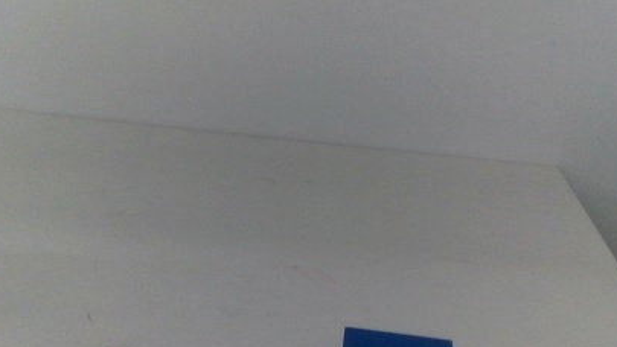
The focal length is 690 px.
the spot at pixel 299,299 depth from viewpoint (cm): 41.1
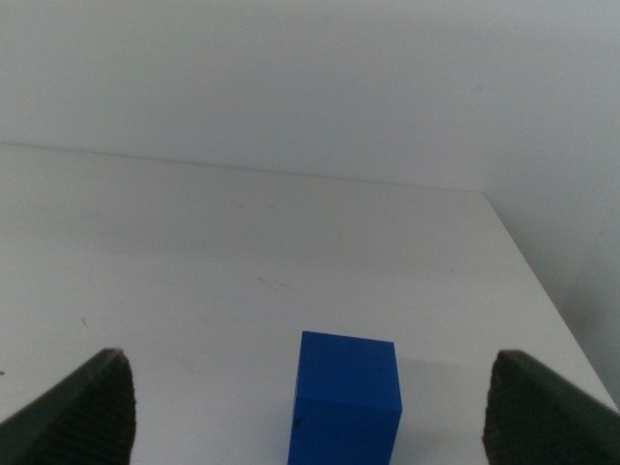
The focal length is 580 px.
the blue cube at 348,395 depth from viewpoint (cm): 26.7
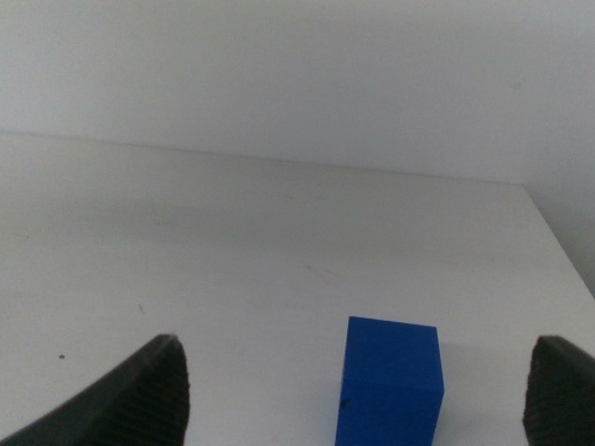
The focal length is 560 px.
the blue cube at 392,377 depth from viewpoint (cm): 26.5
